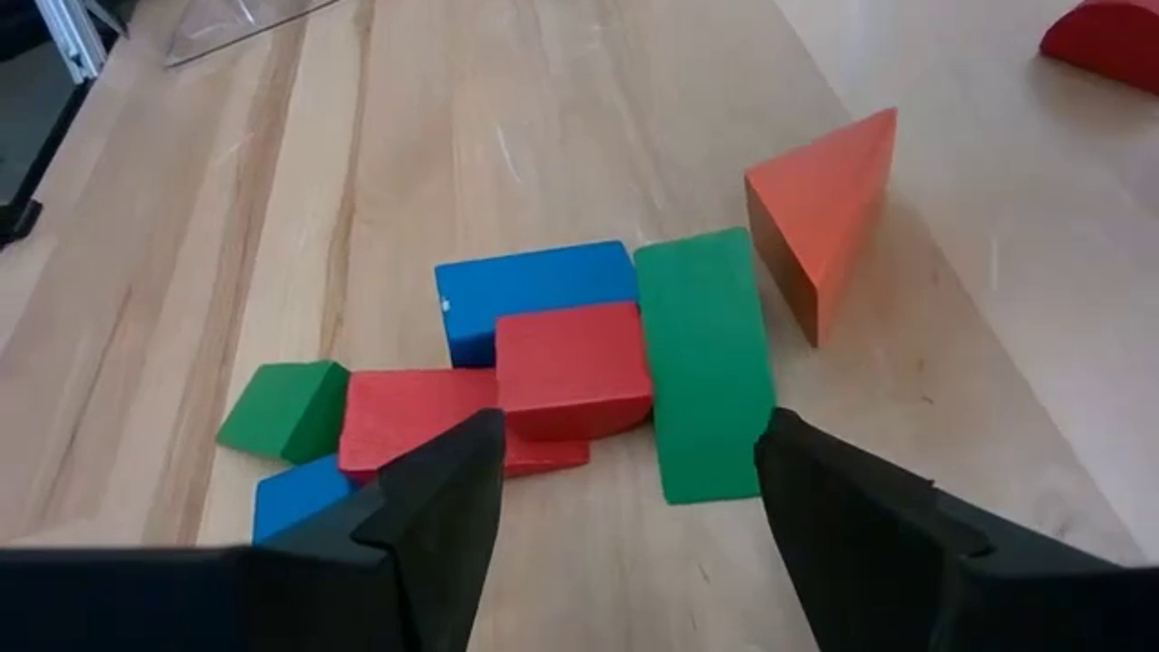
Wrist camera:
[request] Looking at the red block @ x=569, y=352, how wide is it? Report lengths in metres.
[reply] It measures about 0.037 m.
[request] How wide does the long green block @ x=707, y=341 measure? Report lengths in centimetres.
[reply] My estimate is 2.8 cm.
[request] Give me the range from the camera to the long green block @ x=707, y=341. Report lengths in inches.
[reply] Maybe 5.7 in.
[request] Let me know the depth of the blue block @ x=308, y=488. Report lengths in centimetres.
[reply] Approximately 15.5 cm.
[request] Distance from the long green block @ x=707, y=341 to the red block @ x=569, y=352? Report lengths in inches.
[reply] Looks like 1.4 in.
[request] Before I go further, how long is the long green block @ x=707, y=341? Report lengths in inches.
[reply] Probably 2.6 in.
